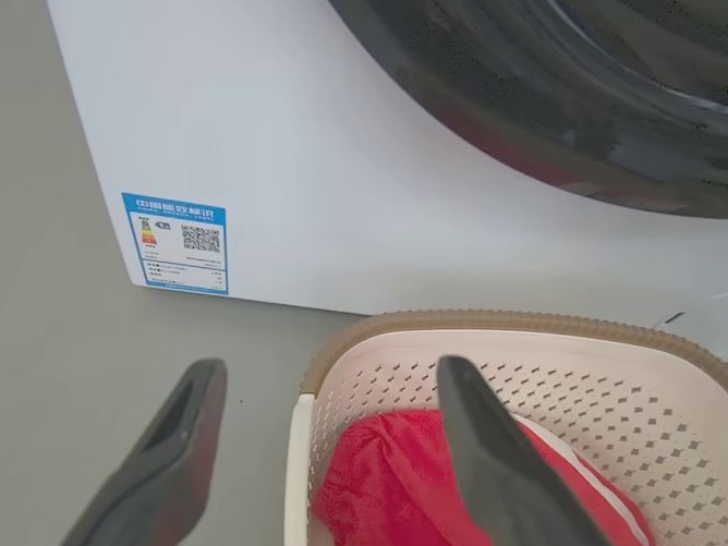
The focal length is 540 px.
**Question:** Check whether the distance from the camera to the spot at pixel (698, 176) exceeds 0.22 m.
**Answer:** yes

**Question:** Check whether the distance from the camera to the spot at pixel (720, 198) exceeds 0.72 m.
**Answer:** no

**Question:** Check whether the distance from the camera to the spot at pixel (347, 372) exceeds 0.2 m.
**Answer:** yes

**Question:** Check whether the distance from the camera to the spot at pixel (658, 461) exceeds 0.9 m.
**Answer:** no

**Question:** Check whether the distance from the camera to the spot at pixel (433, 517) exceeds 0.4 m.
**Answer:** no

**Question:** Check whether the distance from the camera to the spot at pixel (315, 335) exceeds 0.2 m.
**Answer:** yes

